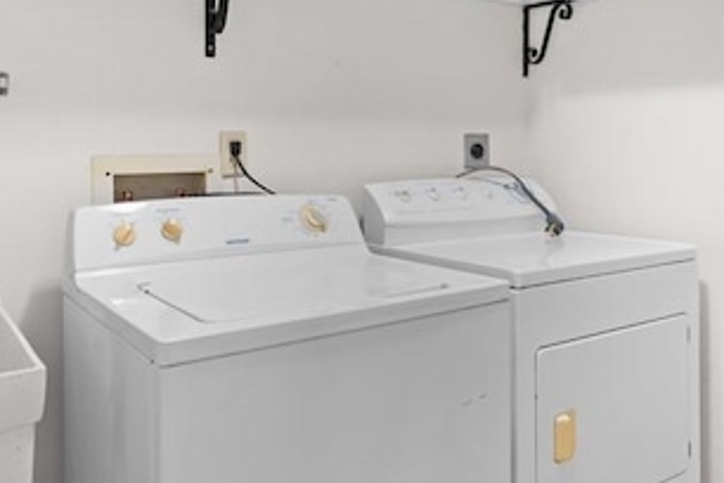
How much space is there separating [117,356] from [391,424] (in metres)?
0.47

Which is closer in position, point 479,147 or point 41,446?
point 41,446

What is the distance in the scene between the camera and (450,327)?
1396 millimetres

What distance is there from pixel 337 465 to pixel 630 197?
1225 millimetres

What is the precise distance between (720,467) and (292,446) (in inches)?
50.4

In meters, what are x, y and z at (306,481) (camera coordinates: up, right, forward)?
(-0.37, -0.08, 1.25)

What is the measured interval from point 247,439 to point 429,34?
1345 mm

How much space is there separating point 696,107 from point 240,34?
119 centimetres

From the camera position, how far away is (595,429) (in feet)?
5.40

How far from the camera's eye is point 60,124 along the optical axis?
1.62 metres

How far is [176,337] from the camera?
1.14 meters

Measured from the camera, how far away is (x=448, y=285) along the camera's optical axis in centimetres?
145

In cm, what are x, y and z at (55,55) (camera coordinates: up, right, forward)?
(40, -64, 160)

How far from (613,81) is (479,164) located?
477 mm

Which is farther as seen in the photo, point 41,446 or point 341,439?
point 41,446

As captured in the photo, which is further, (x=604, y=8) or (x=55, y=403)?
(x=604, y=8)

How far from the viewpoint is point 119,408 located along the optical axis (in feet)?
4.27

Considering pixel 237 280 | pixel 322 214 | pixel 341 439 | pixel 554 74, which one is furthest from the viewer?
pixel 554 74

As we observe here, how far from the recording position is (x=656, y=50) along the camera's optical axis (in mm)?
1941

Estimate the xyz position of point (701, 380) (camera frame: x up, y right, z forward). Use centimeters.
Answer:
(-36, 90, 195)

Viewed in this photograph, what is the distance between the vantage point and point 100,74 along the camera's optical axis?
5.41 ft

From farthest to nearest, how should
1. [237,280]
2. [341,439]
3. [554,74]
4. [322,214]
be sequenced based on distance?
[554,74]
[322,214]
[237,280]
[341,439]

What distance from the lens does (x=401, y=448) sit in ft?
4.44
